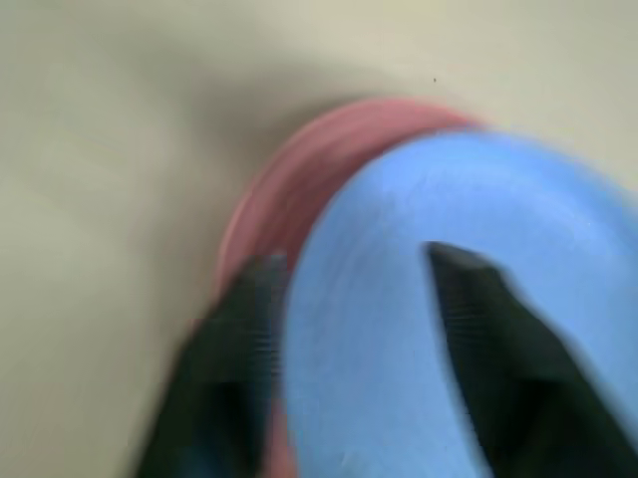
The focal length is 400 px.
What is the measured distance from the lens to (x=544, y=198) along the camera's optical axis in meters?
0.194

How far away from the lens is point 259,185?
158mm

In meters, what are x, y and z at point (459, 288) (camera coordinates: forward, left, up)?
(0.082, -0.030, -0.011)

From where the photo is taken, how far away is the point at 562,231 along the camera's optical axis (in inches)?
7.67

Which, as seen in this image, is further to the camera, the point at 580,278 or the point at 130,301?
the point at 580,278

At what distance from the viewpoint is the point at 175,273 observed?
5.87 inches

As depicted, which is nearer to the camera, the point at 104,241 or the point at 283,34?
the point at 104,241

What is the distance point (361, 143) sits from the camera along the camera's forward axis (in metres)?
0.177

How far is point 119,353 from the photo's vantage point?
0.137 m

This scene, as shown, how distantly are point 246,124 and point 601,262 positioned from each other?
0.611 feet

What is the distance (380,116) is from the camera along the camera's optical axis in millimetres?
191

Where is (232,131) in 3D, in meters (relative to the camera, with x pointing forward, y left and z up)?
(0.171, 0.036, 0.046)

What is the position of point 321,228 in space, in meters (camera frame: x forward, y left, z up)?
(0.151, -0.003, 0.004)

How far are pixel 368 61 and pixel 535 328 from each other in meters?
0.181

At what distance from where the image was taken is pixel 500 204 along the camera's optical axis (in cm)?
19.0

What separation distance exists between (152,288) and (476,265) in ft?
0.375

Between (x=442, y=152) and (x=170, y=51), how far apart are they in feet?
0.422

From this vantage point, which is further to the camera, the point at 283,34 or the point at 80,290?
the point at 283,34

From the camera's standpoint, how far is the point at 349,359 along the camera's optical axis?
14.6 centimetres

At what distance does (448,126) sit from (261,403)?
179mm

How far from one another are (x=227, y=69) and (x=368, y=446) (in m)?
0.167
